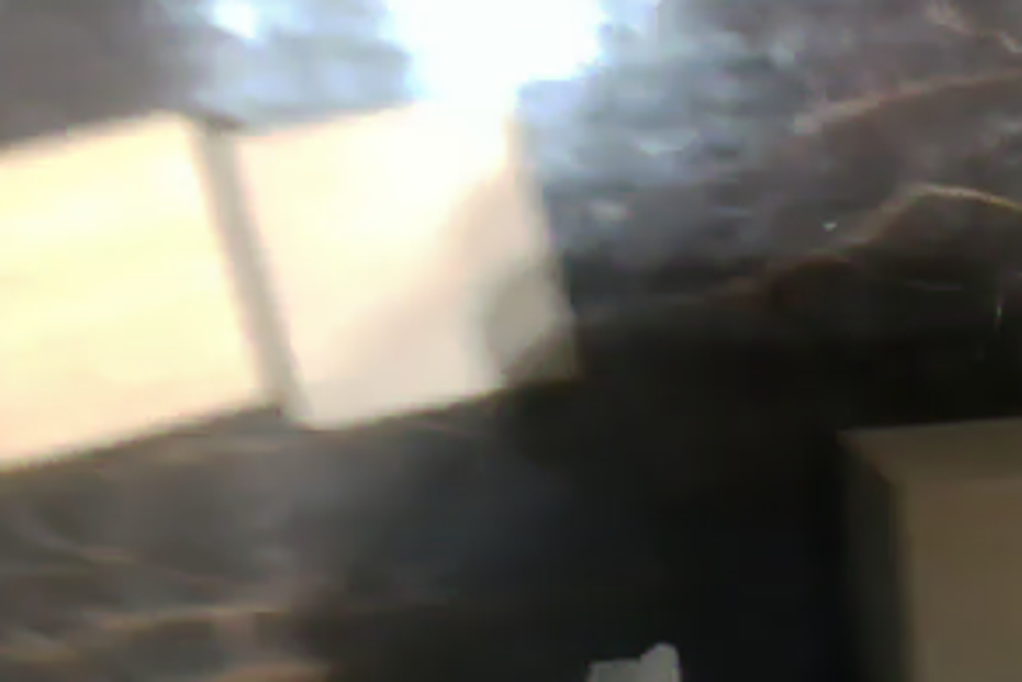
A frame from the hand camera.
**Tell me the width of the tan block @ (418,313) in the real world. Answer in inches.**
Approximately 2 inches.

**Find the distance between the tan block @ (418,313) and the camera. Answer in inches.**
Approximately 10 inches.

